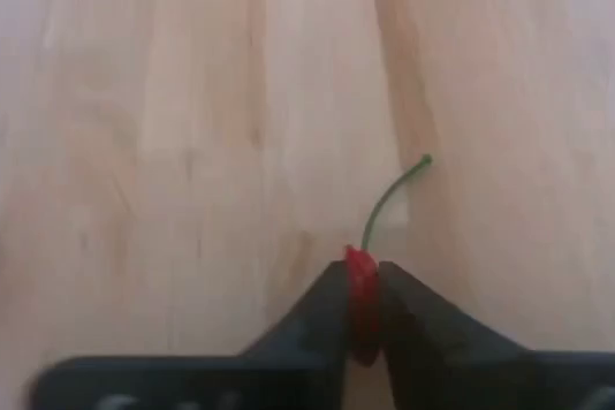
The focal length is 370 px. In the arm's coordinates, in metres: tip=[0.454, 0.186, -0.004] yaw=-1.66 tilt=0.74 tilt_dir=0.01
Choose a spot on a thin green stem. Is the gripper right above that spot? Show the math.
Thin green stem: pixel (380, 202)
Spot straight below the gripper: (365, 276)
Error right in the image ≈ 0.006 m
Error up in the image ≈ 0.024 m
Image right, in the arm's axes = (cos(yaw), sin(yaw)) = (cos(-1.66), sin(-1.66)) = (-0.089, -0.996)
Image up, in the arm's axes = (-sin(yaw), cos(yaw)) = (0.996, -0.089)
Move = error right × image right + error up × image up = 0.006 × (-0.089, -0.996) + 0.024 × (0.996, -0.089) = (0.023, -0.008) m
Target = tip + move = (0.454, 0.186) + (0.023, -0.008) = (0.477, 0.178) m
Distance to move = √(0.023² + (-0.008)²) = 0.024 m
Lined up (within 0.02 m)? 0.024 ≥ 0.02, so no
